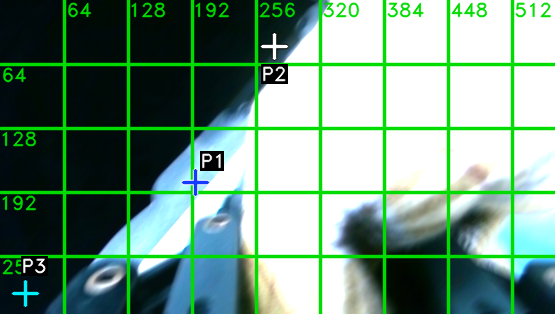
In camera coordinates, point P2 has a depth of 4.7 ft.
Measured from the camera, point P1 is 4.4 ft away.
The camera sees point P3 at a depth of 3.5 ft.
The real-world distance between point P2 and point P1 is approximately 2.6 ft.
